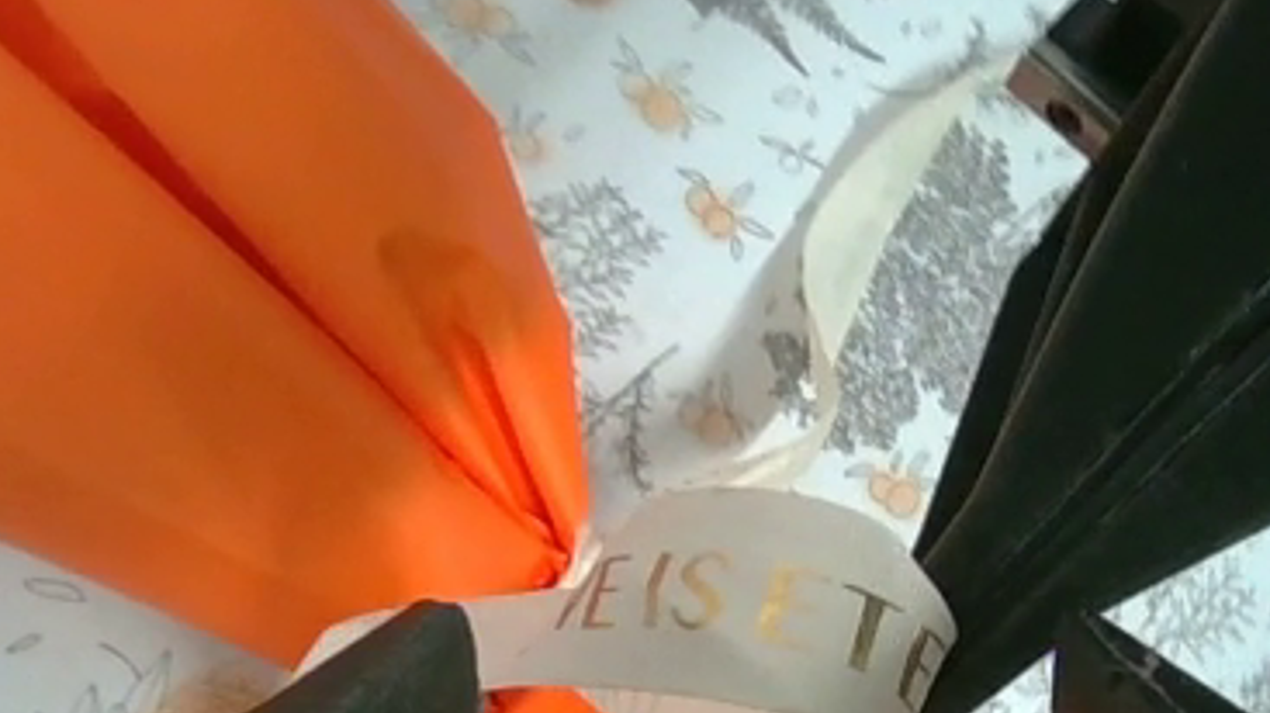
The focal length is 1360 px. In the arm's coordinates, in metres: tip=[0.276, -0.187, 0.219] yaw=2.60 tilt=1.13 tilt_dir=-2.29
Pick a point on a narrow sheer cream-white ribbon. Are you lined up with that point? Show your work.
Narrow sheer cream-white ribbon: pixel (742, 621)
Going straight down, the gripper lands at: (759, 637)
Gap right in the picture: about -0.004 m
Gap up in the picture: about 0.001 m
Picture right, in the arm's axes = (cos(yaw), sin(yaw)) = (cos(2.60), sin(2.60)) = (-0.857, 0.516)
Picture up, in the arm's axes = (-sin(yaw), cos(yaw)) = (-0.516, -0.857)
Move = gap right * picture right + gap up * picture up = -0.004 * (-0.857, 0.516) + 0.001 * (-0.516, -0.857) = (0.003, -0.003) m
New position = tip + move = (0.276, -0.187) + (0.003, -0.003) = (0.279, -0.190) m
Distance to move = sqrt(0.003^2 + (-0.003)^2) = 0.004 m
Lined up (within 0.02 m)? 0.004 < 0.02, so yes
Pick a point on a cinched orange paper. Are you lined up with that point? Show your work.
Cinched orange paper: pixel (88, 219)
Going straight down, the gripper lands at: (759, 637)
Gap right in the picture: about -0.090 m
Gap up in the picture: about 0.084 m
Picture right, in the arm's axes = (cos(yaw), sin(yaw)) = (cos(2.60), sin(2.60)) = (-0.857, 0.516)
Picture up, in the arm's axes = (-sin(yaw), cos(yaw)) = (-0.516, -0.857)
Move = gap right * picture right + gap up * picture up = -0.090 * (-0.857, 0.516) + 0.084 * (-0.516, -0.857) = (0.034, -0.118) m
New position = tip + move = (0.276, -0.187) + (0.034, -0.118) = (0.310, -0.305) m
Distance to move = sqrt(0.034^2 + (-0.118)^2) = 0.123 m
Lined up (within 0.02 m)? 0.123 >= 0.02, so no
